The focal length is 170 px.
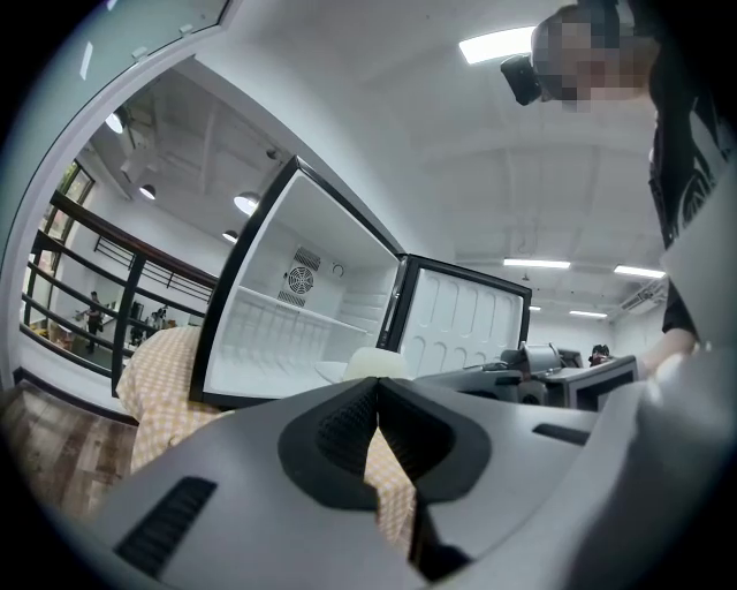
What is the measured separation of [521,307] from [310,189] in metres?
0.634

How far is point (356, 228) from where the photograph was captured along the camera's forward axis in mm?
418

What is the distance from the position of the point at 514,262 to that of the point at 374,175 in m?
2.978

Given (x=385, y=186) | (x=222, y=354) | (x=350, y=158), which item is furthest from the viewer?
(x=385, y=186)

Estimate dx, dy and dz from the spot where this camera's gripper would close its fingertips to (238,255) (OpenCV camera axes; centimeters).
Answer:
(-21.0, -11.4, 11.6)

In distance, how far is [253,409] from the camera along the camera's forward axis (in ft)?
0.200

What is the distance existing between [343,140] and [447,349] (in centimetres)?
194.6

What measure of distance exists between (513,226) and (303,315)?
3936mm

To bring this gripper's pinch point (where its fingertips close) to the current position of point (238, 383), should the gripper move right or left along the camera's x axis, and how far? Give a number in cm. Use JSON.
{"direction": "left", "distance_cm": 25.3}

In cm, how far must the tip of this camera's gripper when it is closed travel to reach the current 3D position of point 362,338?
40.8

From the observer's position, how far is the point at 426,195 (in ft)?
8.646

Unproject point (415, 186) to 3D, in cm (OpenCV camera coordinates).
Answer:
(68.3, -167.8, 239.4)

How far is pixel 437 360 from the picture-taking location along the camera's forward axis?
0.437 m

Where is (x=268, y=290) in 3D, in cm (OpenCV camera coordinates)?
(-28.4, -1.0, 44.4)

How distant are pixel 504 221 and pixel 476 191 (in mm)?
895

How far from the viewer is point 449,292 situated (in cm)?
47.8

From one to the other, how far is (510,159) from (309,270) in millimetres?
3117

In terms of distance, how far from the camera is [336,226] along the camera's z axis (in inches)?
16.78

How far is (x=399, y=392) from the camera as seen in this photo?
87mm

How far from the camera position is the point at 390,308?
1.624 feet

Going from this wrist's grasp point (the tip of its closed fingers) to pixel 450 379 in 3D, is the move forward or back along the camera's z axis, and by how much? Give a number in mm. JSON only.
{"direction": "forward", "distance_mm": 33}

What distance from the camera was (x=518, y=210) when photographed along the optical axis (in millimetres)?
2362

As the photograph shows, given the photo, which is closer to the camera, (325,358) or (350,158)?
(325,358)

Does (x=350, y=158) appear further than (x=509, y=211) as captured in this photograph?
No

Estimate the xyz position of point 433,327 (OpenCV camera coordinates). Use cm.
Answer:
(17.3, 9.2, 46.0)

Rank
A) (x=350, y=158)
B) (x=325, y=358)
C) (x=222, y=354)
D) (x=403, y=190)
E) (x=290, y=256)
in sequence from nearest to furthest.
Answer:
(x=222, y=354), (x=290, y=256), (x=325, y=358), (x=350, y=158), (x=403, y=190)

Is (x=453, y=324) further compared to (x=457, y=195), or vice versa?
(x=457, y=195)
